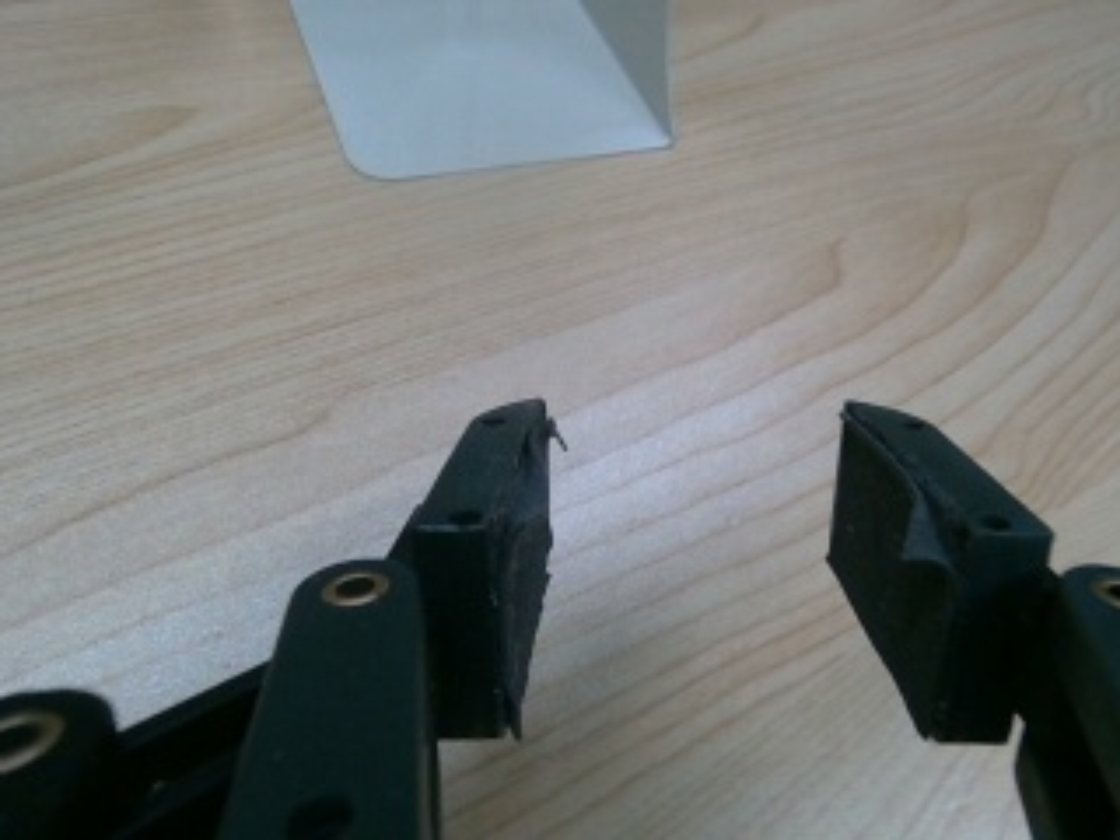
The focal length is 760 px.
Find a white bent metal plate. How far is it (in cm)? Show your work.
Position in the image: (467, 82)
Endpoints: (323, 89), (666, 89)
Apparent size = 666 - 323 = 343 px
True size: about 9.0 cm
Distance = focal length * true size / apparent size = 760 * 9.0 / 343 = 19.9 cm
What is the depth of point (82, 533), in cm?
12.2
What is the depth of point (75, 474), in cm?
12.7
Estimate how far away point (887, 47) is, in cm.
26.7
